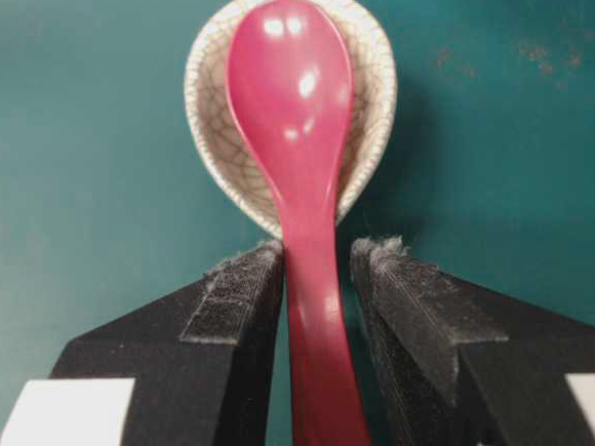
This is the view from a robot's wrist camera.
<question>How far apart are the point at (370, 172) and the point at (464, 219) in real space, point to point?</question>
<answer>3.8 centimeters</answer>
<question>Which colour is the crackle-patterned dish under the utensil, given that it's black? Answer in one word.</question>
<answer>Cream</answer>
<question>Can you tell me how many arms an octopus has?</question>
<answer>An octopus has eight arms.</answer>
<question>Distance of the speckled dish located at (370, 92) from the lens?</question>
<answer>20.3 centimeters</answer>
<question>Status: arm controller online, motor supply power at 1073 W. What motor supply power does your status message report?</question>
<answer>The motor supply power is 1073 W.</answer>
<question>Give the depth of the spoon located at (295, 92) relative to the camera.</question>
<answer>20.0 centimeters</answer>
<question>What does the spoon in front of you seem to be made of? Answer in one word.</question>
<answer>Plastic</answer>
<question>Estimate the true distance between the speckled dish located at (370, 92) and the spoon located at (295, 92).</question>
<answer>2.3 centimeters</answer>
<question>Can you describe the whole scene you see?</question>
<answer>A shiny pink spoon rests with its bowl over a small cream dish that has a crackle pattern. They are on a dark teal surface. My two dark gripper fingers are on either side of the spoon's handle.</answer>
